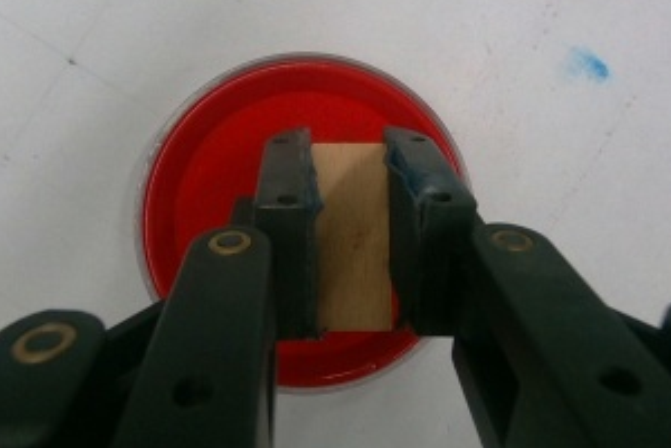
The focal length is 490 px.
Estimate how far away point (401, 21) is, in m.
0.130
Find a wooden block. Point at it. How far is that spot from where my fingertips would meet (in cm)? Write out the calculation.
Where the fingertips would meet: at (341, 181), depth ≈ 10.8 cm
Wooden block: at (347, 162), depth ≈ 9.5 cm
Ahead = object depth - fingertip depth = 9.5 - 10.8 = -1.3 cm
Right of the fingertips ≈ 0.1 cm
Down from the fingertips ≈ -0.3 cm
Distance = √(ahead² + right² + down²) = √((-1.3)² + 0.1² + (-0.3)²) = 1.3 cm
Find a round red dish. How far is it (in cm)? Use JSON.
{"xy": [325, 95], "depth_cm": 11.5}
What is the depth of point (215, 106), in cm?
11.2
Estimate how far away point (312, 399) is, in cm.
12.5
